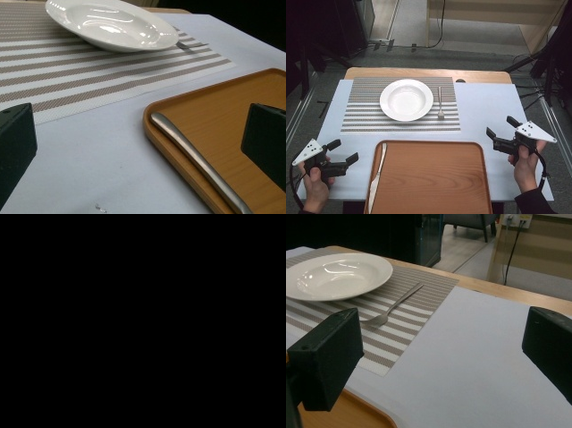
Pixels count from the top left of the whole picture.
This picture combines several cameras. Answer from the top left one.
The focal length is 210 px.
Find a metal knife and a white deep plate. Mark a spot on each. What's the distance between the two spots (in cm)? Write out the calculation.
Metal knife: at (201, 165), depth ≈ 17.8 cm
White deep plate: at (111, 21), depth ≈ 39.0 cm
Difference across the image ≈ 22.5 cm
Depth difference = 39.0 - 17.8 = 21.2 cm
Straight-line distance = √(difference across the image² + depth difference²) = √(22.5² + 21.2²) = 30.9 cm
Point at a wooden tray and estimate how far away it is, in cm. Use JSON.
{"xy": [225, 117], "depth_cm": 25.2}
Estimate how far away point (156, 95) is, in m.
0.260
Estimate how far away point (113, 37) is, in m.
0.349
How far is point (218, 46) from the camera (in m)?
0.464
